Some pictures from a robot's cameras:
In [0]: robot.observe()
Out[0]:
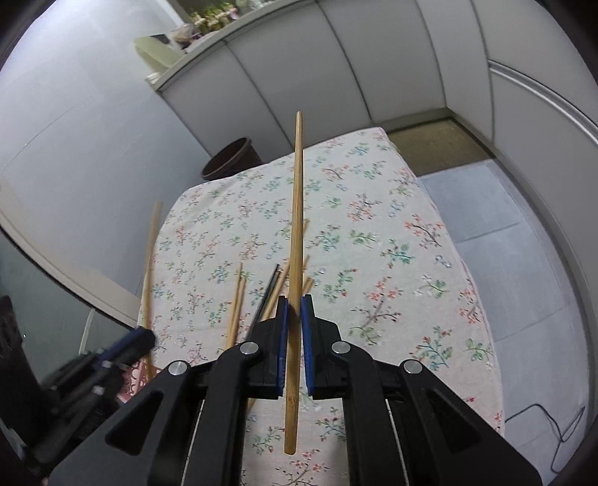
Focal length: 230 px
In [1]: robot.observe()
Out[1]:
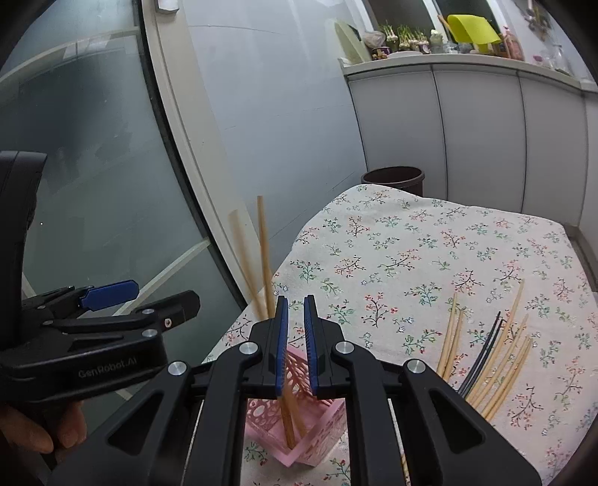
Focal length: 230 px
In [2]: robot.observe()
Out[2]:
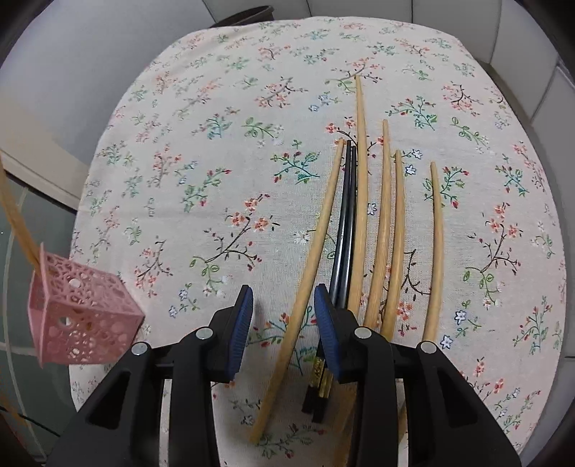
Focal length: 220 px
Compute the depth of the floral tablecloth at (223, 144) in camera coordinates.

approx. 0.195 m

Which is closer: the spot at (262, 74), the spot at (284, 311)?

the spot at (284, 311)

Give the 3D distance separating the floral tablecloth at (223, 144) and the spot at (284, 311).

approx. 0.161 m

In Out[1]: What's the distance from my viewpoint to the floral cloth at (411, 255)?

approx. 0.366 m

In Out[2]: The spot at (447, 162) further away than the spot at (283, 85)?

nope

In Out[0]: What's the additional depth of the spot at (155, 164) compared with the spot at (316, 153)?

approx. 0.254 m

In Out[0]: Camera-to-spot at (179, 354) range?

approx. 0.341 m

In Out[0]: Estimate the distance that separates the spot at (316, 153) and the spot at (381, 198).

approx. 0.224 m

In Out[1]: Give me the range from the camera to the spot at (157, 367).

approx. 0.078 m

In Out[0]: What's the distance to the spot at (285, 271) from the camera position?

approx. 0.341 m

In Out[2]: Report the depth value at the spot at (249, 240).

approx. 0.159 m

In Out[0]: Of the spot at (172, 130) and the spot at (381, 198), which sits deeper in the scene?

the spot at (172, 130)

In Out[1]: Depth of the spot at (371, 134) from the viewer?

approx. 0.942 m

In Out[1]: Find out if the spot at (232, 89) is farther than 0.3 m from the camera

yep

